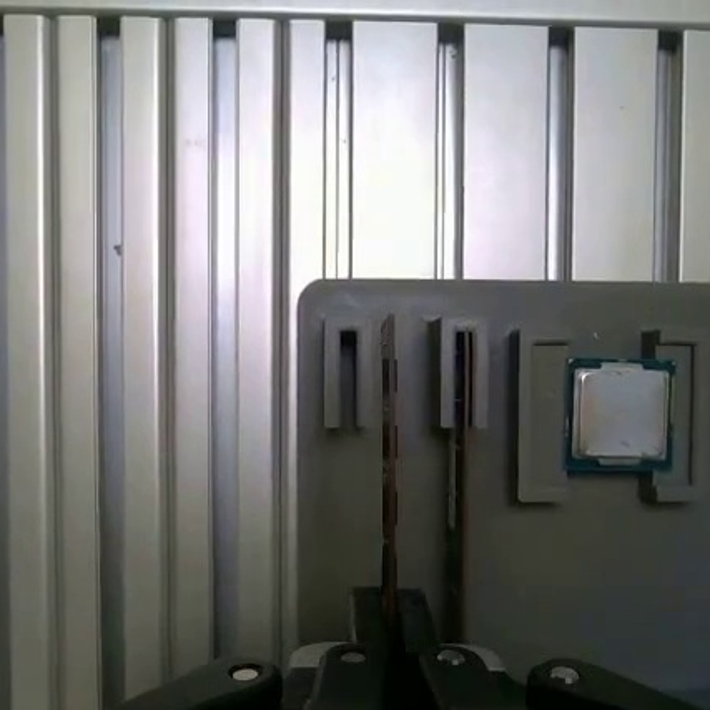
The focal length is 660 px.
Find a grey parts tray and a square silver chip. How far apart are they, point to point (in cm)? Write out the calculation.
Grey parts tray: pixel (626, 572), depth ≈ 22.9 cm
Square silver chip: pixel (622, 403), depth ≈ 21.5 cm
Offset across the image ≈ 6.0 cm
Depth offset = 22.9 - 21.5 = 1.4 cm
Straight-line distance = √(offset across the image² + depth offset²) = √(6.0² + 1.4²) = 6.2 cm
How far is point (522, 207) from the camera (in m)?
0.230
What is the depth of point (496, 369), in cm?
22.3
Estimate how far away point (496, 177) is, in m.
0.229
